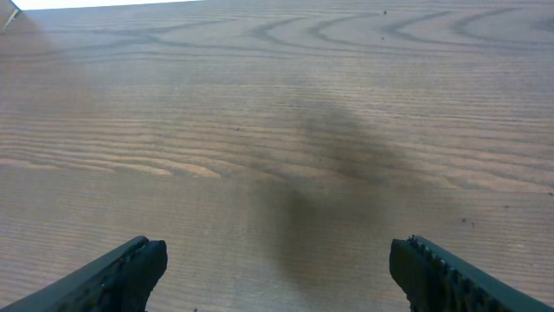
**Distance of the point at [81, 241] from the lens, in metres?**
0.300 metres

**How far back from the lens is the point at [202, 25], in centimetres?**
47.2 centimetres

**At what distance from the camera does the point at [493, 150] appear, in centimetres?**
29.6 centimetres

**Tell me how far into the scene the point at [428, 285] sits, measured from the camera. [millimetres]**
81 millimetres

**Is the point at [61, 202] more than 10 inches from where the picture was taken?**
Yes

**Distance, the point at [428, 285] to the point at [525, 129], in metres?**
0.324 metres

